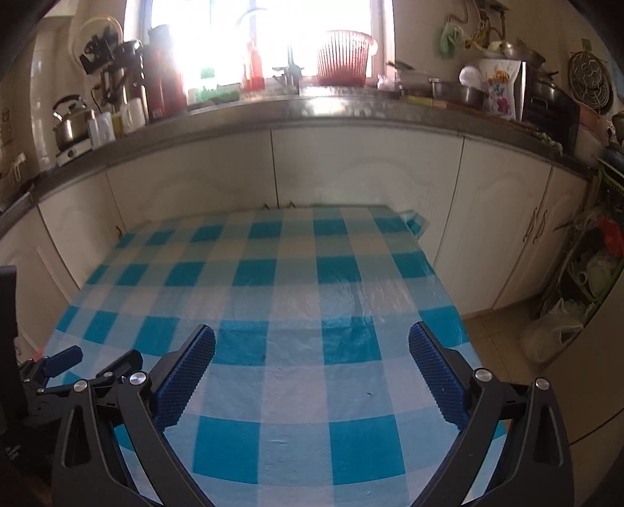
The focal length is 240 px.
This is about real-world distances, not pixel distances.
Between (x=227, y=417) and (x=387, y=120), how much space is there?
48.7 cm

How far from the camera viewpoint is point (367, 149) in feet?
1.398

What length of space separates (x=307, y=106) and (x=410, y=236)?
0.281m

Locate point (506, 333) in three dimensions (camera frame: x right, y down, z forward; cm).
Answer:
(78.2, 31.9, 69.8)

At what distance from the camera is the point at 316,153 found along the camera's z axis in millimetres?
427

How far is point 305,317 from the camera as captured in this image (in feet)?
0.837

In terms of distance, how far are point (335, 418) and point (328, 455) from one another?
3.3cm

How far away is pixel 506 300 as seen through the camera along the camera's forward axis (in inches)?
30.12

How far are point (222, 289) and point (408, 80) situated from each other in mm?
834

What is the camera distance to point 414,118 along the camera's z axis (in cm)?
36.8

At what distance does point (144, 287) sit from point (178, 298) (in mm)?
78

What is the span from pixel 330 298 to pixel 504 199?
58.5cm

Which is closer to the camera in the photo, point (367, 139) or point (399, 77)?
point (367, 139)

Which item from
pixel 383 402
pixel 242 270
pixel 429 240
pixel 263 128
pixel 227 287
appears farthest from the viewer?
pixel 429 240

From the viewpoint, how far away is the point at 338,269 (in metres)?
0.321

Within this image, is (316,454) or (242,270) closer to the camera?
(316,454)

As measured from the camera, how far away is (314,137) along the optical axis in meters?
0.409

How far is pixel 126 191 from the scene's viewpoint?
421 mm

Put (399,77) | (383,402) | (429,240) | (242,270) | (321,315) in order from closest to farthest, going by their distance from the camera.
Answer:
(383,402) < (321,315) < (242,270) < (429,240) < (399,77)

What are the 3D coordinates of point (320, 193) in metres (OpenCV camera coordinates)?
(0.016, -0.121, 0.478)

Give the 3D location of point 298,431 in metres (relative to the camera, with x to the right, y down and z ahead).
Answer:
(-0.011, 0.141, 0.154)

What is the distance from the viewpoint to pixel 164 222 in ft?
1.515

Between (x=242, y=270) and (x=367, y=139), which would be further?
(x=367, y=139)
